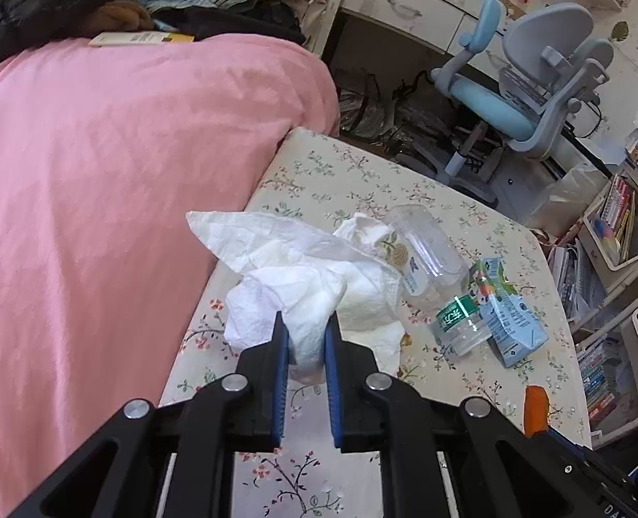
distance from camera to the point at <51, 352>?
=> Depth: 137mm.
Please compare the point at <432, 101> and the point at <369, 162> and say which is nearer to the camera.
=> That would be the point at <369, 162>.
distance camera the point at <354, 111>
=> Roughly 1327mm from the viewpoint.
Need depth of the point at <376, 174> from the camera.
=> I'd estimate 443mm.
